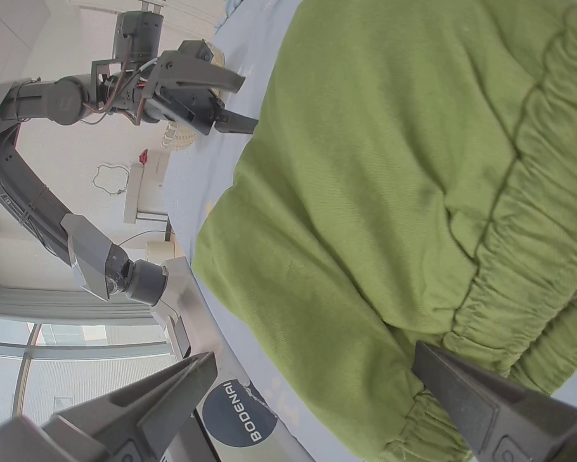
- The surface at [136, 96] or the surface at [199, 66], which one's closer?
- the surface at [199, 66]
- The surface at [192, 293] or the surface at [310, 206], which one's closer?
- the surface at [310, 206]
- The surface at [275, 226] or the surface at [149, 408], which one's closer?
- the surface at [149, 408]
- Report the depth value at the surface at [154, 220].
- ~123.9 inches
